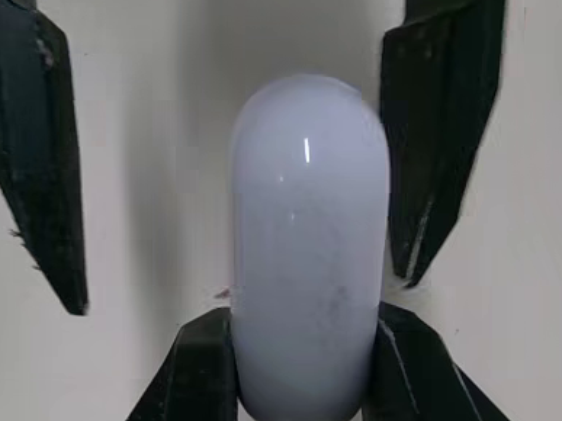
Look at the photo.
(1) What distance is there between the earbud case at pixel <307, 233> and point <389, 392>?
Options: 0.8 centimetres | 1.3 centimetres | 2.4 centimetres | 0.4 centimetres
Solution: 2.4 centimetres
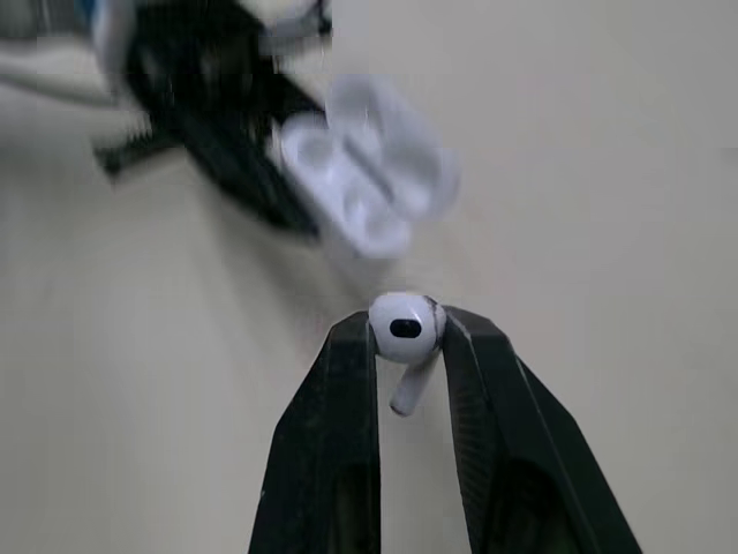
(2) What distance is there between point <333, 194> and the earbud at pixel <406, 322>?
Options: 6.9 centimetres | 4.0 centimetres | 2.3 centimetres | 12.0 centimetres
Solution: 6.9 centimetres
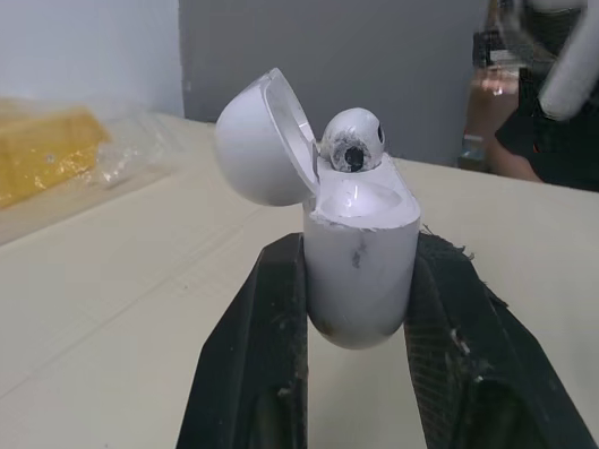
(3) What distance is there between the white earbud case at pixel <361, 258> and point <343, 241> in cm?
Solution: 0.4 centimetres
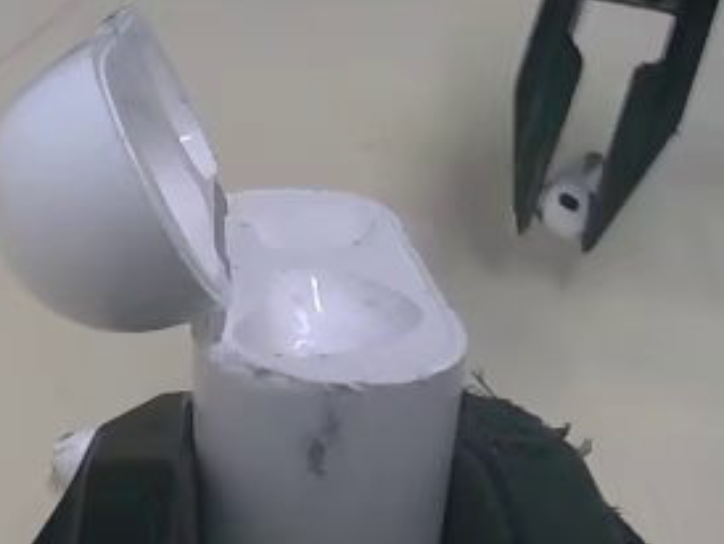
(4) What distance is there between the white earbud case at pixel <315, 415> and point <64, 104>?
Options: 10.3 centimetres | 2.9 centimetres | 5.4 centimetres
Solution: 2.9 centimetres
